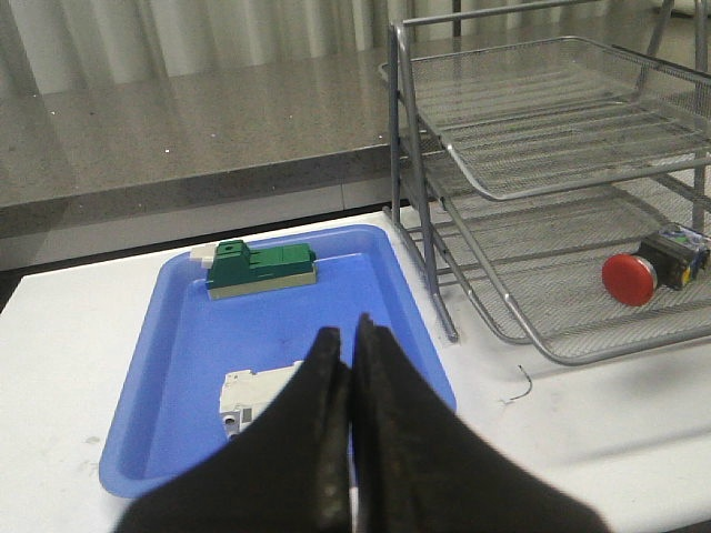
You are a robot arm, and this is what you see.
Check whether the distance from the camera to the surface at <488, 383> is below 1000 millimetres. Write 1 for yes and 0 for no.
1
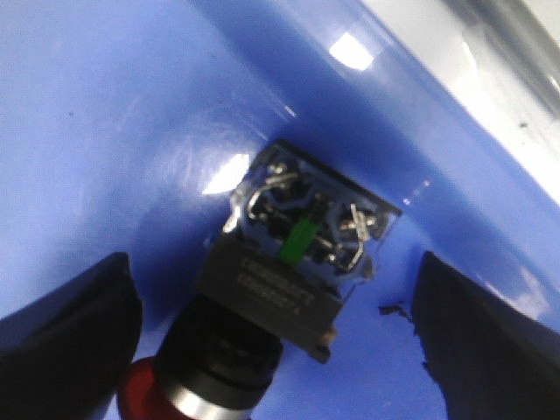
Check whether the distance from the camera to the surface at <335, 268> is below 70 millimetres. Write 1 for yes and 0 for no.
0
